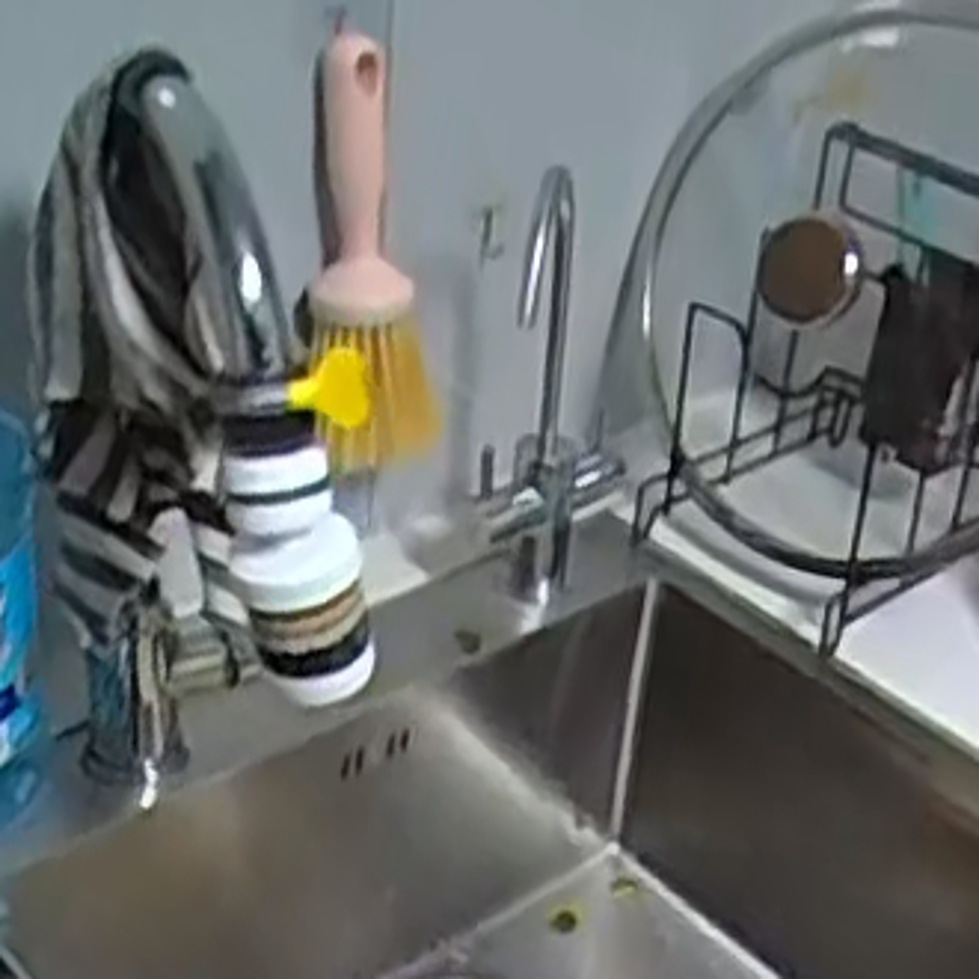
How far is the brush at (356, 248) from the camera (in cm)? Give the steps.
Edges: (334, 30), (401, 461)
True span parallel to the image plane ≈ 21.1 cm
Span in the image = √((401 − 334)² + (461 − 30)²) = 436 px
Focal length ≈ 1770 px
Distance = focal length × true span / span in the image = 1770 × 21.1 / 436 = 85.7 cm
